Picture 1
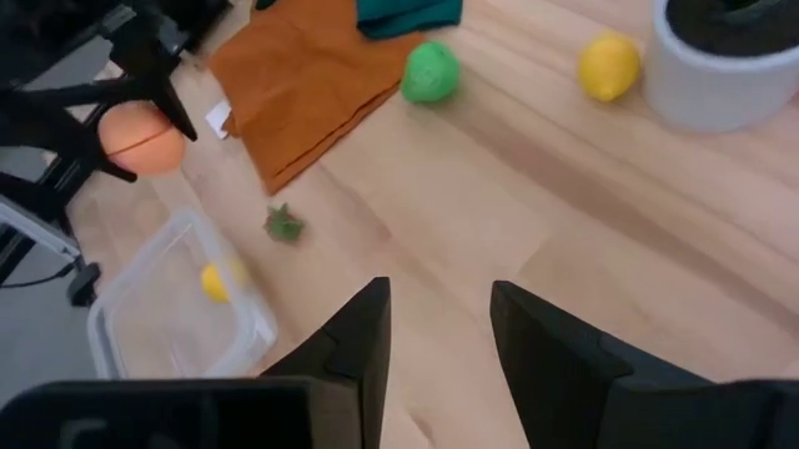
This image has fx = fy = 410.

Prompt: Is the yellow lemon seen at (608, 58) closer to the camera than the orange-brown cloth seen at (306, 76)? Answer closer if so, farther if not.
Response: closer

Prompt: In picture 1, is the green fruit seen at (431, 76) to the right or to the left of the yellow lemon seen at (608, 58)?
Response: left

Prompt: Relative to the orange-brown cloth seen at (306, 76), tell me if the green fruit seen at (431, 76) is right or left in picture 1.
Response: right

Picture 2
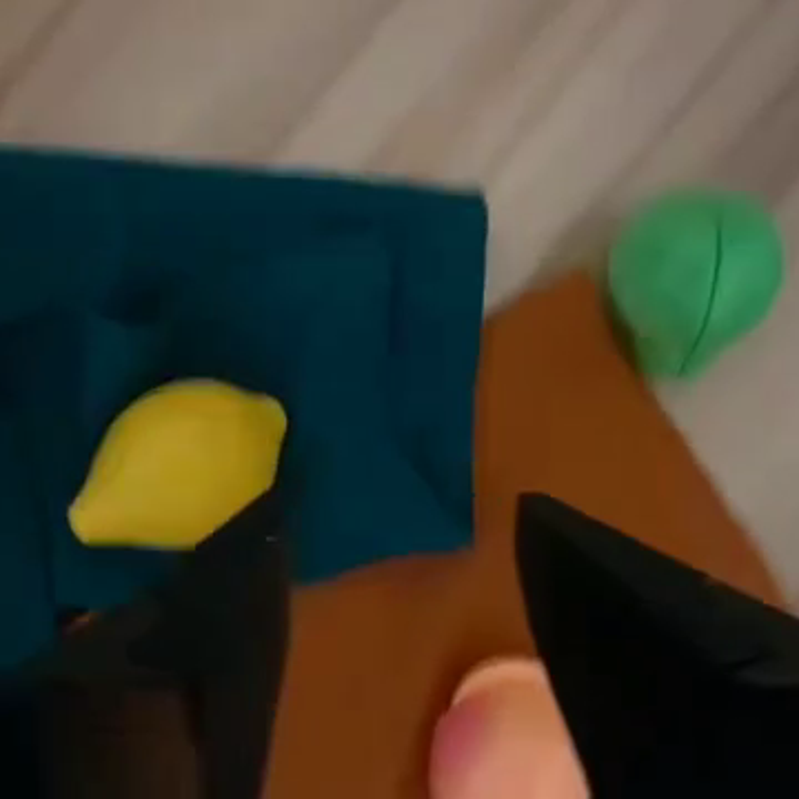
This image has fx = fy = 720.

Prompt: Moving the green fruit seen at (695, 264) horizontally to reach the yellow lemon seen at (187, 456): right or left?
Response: left

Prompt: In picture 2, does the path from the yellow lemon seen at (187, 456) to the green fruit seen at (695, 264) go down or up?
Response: up

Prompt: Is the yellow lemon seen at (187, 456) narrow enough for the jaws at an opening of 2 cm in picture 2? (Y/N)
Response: N

